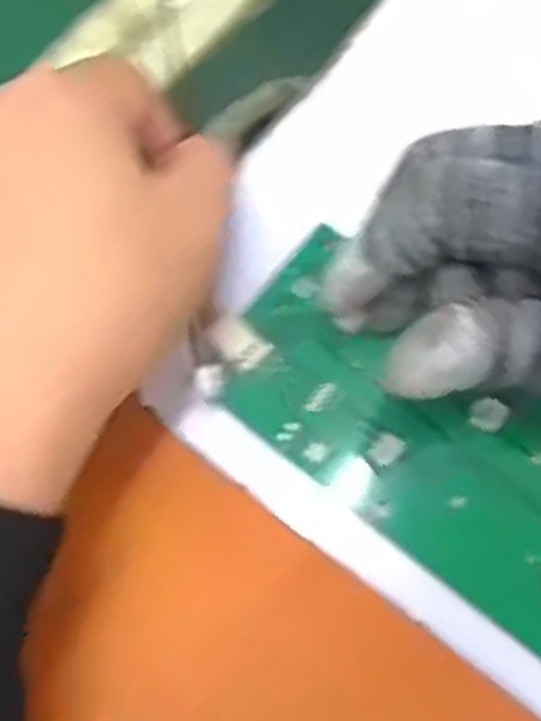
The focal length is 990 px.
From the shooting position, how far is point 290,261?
11.94 inches

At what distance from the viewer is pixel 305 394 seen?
0.962 ft

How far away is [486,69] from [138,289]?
16.2 cm

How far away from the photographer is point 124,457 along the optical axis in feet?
0.995

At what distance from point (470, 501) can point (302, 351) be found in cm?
6.4

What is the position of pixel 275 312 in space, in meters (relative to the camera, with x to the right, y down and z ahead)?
(0.002, -0.015, 0.298)

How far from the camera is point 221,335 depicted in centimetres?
29.4

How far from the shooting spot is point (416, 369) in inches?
9.52

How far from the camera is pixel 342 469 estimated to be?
0.290 m

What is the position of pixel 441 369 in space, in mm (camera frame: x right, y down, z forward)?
(42, 2, 242)

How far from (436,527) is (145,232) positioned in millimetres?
118

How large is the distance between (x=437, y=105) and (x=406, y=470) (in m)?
0.122

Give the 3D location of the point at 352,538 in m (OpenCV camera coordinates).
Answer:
(0.024, 0.049, 0.284)

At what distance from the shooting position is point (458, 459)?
0.941ft

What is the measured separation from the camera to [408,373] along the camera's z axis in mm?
242

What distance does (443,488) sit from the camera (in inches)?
11.22
